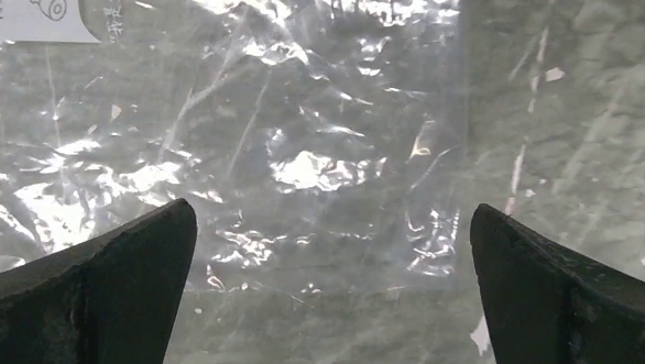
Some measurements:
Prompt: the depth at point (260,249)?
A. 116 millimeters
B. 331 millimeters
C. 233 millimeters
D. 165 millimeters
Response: C. 233 millimeters

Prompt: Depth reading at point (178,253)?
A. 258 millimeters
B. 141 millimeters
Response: B. 141 millimeters

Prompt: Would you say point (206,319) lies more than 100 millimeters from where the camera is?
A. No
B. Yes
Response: B. Yes

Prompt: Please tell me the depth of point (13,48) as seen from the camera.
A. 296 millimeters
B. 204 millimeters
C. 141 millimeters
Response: B. 204 millimeters

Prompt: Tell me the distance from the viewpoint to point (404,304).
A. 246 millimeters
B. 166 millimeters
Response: A. 246 millimeters

